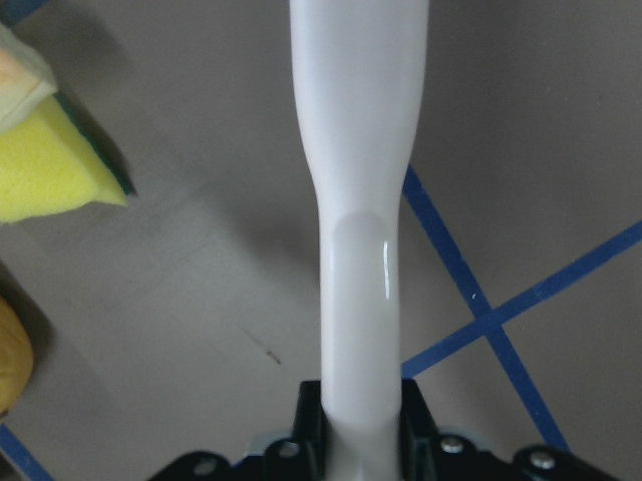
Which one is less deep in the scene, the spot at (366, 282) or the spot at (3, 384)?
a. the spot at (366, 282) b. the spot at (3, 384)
a. the spot at (366, 282)
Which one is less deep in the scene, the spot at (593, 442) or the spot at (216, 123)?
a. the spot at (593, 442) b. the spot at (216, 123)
b. the spot at (216, 123)
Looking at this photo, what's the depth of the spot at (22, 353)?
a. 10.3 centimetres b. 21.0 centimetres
b. 21.0 centimetres
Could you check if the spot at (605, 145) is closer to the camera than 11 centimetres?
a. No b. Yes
a. No
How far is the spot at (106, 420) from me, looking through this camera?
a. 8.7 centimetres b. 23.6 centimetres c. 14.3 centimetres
b. 23.6 centimetres
